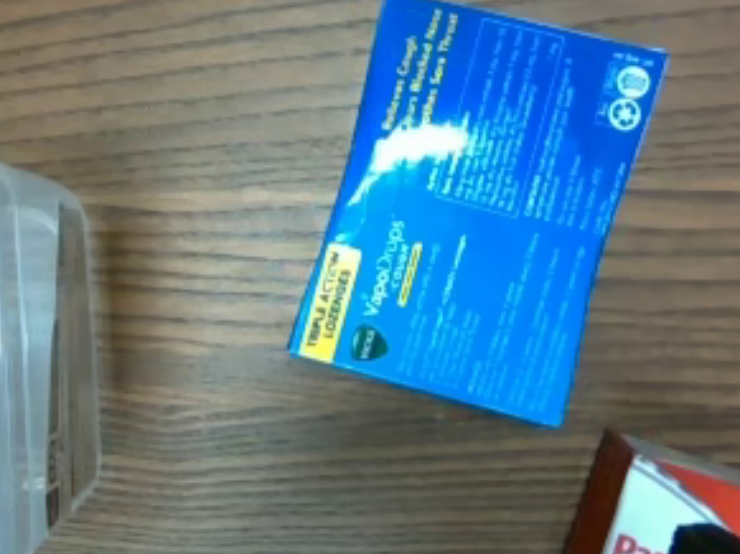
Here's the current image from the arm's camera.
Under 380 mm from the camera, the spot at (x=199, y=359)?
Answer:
yes
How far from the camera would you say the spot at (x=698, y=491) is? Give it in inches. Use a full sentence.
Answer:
The estimated depth of the spot at (x=698, y=491) from the camera is 9.6 in.
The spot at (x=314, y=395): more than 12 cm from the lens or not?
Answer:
yes
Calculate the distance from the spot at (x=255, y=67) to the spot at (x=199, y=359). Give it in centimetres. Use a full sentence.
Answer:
Between the spot at (x=255, y=67) and the spot at (x=199, y=359), the distance is 10.0 cm.
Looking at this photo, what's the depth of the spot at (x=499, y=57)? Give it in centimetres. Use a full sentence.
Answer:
The spot at (x=499, y=57) lies at roughly 24.3 cm from the camera.
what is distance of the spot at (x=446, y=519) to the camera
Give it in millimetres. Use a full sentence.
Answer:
In this image, the depth of the spot at (x=446, y=519) is roughly 275 mm.
